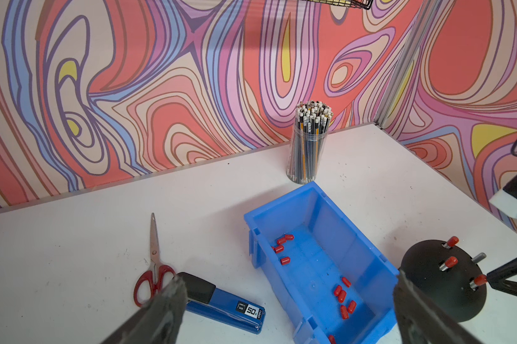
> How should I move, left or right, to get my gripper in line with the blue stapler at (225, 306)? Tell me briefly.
In this image, the blue stapler at (225, 306) sits on the gripper's left.
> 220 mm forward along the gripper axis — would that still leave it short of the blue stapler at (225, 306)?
No
